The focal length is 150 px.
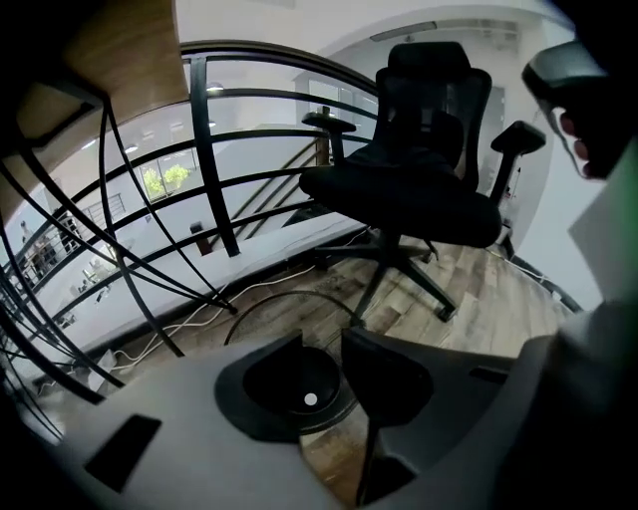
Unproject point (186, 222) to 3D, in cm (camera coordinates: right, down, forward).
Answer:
(-163.5, -41.6, 149.5)

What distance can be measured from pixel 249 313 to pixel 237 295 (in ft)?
0.387

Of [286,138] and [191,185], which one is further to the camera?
[286,138]

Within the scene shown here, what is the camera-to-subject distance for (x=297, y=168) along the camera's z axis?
673 millimetres

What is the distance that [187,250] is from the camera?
1.576 metres

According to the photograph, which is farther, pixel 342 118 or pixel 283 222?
pixel 342 118

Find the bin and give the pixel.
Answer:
(320, 379)

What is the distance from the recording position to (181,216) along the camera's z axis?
1424mm

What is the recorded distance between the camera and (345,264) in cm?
78.6

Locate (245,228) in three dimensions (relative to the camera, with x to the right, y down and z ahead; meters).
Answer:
(-1.047, -0.396, 2.026)

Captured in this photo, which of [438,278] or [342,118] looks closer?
[438,278]

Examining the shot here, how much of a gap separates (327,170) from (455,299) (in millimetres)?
798

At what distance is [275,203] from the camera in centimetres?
213.5

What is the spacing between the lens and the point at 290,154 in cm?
190.5

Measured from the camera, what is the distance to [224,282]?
580 mm

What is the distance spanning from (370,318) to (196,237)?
30.78 inches

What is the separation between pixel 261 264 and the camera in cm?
67.1

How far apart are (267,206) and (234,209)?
0.473 m
